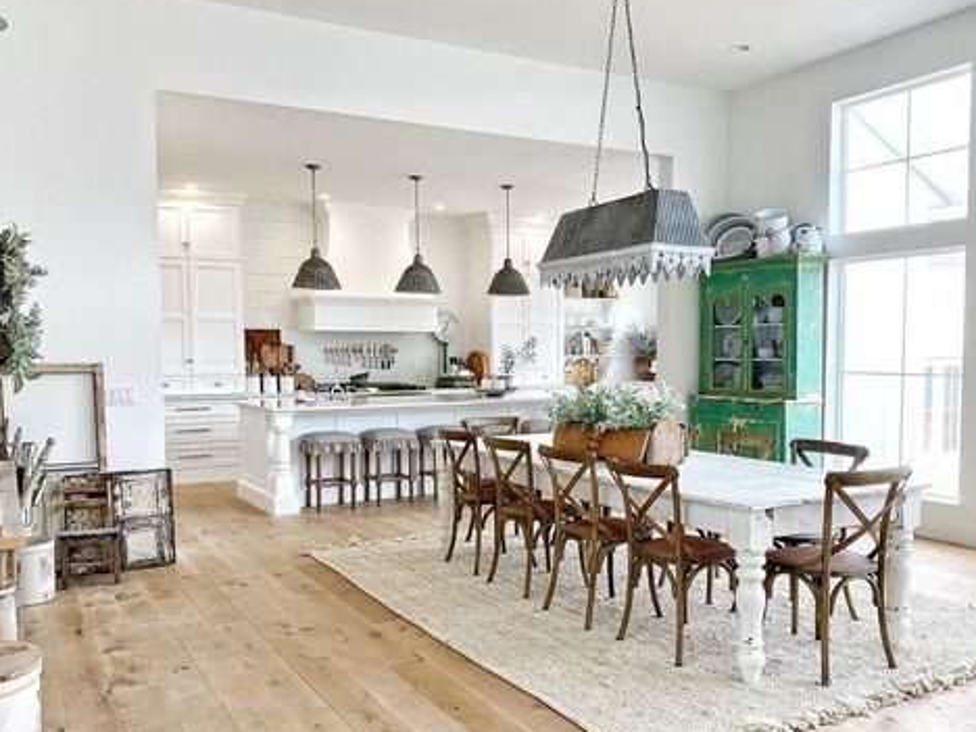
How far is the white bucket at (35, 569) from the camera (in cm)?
440.2
